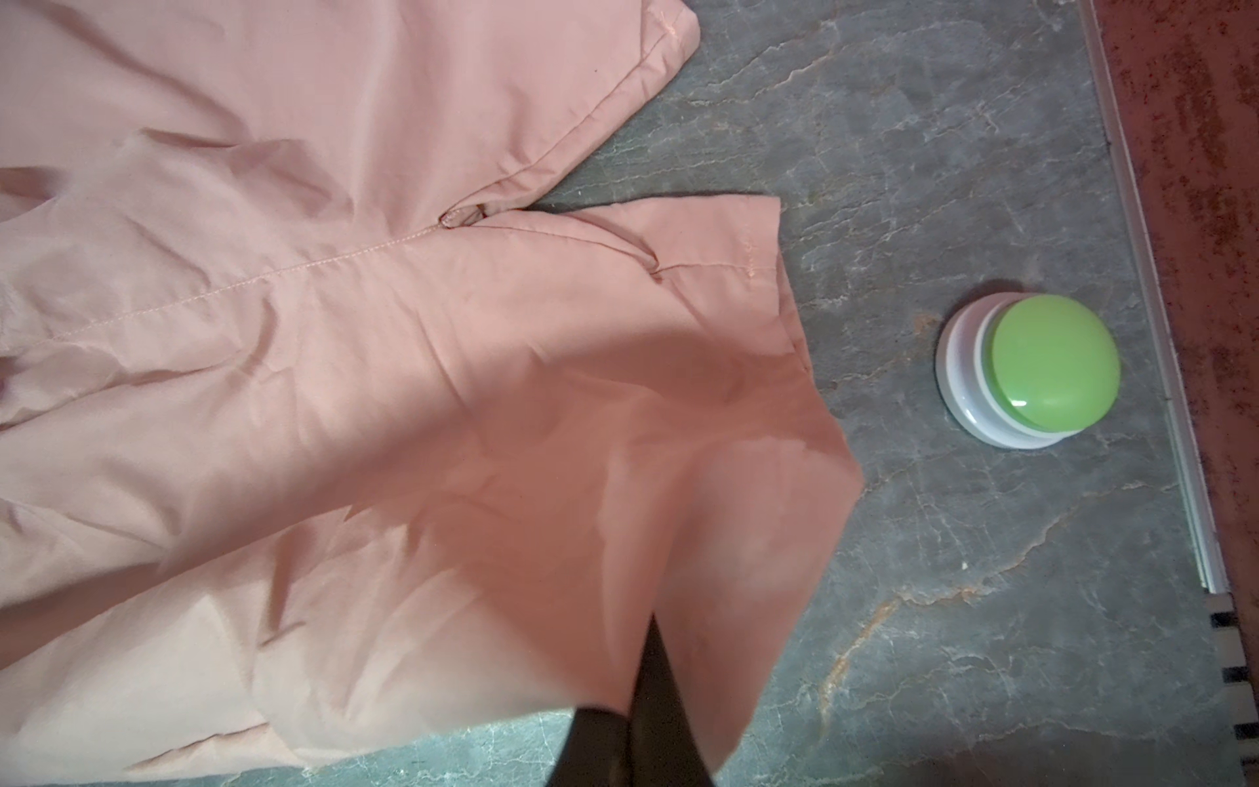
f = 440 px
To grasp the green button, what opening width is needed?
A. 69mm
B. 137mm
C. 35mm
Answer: A.
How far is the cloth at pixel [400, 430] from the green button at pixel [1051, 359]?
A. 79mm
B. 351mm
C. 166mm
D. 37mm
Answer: B.
